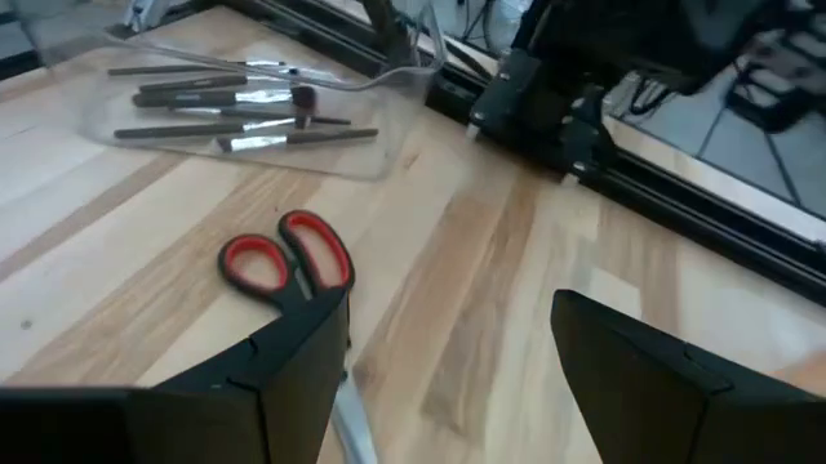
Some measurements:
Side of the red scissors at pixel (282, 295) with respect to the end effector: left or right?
Left
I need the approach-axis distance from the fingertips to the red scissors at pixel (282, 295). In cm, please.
12.2cm
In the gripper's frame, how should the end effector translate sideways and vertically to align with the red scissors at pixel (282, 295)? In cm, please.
8.8cm left; 6.4cm down
